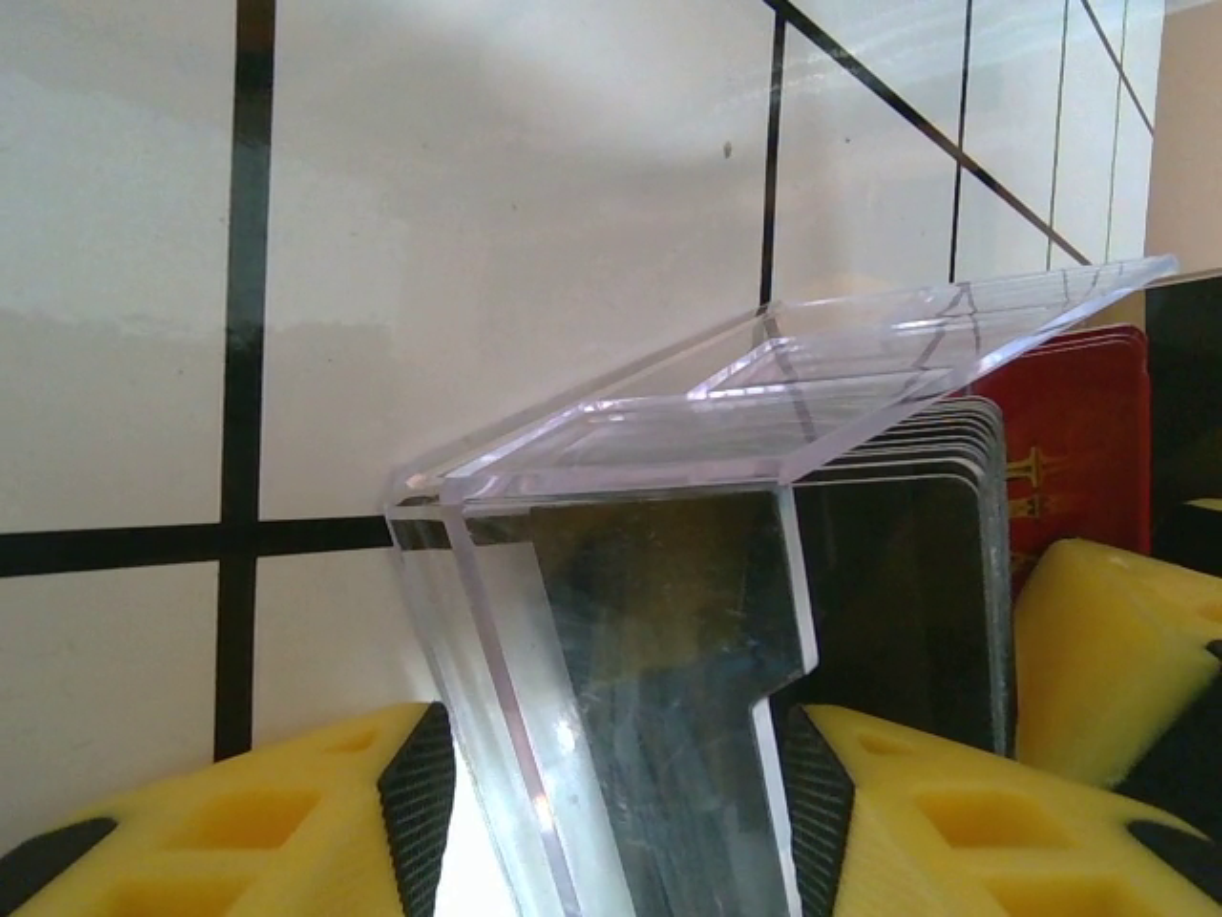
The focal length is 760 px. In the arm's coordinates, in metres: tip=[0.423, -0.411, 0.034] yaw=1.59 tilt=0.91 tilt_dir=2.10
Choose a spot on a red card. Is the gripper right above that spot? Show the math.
Red card: pixel (1072, 400)
Where the gripper would land: (618, 738)
Gap right in the image ≈ 0.054 m
Gap up in the image ≈ 0.042 m
Image right, in the arm's axes = (cos(yaw), sin(yaw)) = (cos(1.59), sin(1.59)) = (-0.019, 1.000)
Image up, in the arm's axes = (-sin(yaw), cos(yaw)) = (-1.000, -0.019)
Move = gap right × image right + gap up × image up = 0.054 × (-0.019, 1.000) + 0.042 × (-1.000, -0.019) = (-0.043, 0.053) m
Goal = tip + move = (0.423, -0.411) + (-0.043, 0.053) = (0.380, -0.358) m
Distance to move = √((-0.043)² + 0.053²) = 0.068 m
Lined up (within 0.02 m)? 0.068 ≥ 0.02, so no
